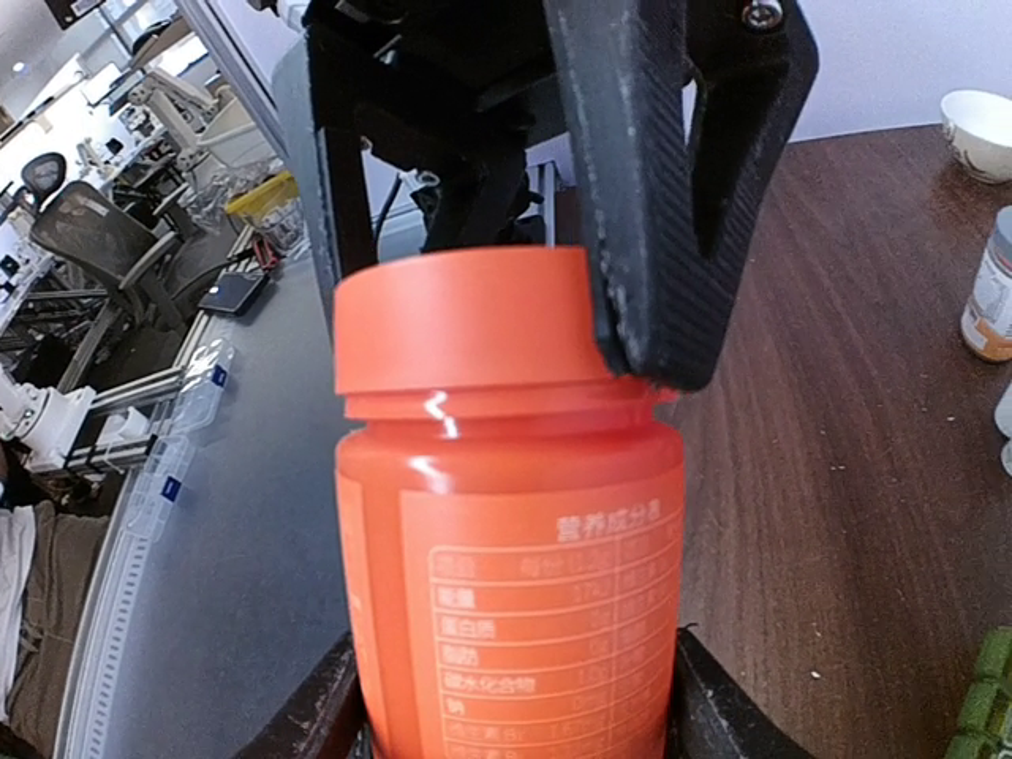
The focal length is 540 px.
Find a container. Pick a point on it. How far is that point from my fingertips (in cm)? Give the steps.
Where the fingertips would meet: pixel (522, 662), depth: about 9.2 cm
Container: pixel (511, 478), depth: about 5.7 cm
Ahead = object depth - fingertip depth = 5.7 - 9.2 = -3.5 cm
Right of the fingertips: about -0.2 cm
Down from the fingertips: about -4.3 cm
Distance = sqrt(ahead^2 + right^2 + down^2) = sqrt((-3.5)^2 + (-0.2)^2 + (-4.3)^2) = 5.5 cm
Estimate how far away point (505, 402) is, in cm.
5.9
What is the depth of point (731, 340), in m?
0.39
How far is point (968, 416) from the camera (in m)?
0.28
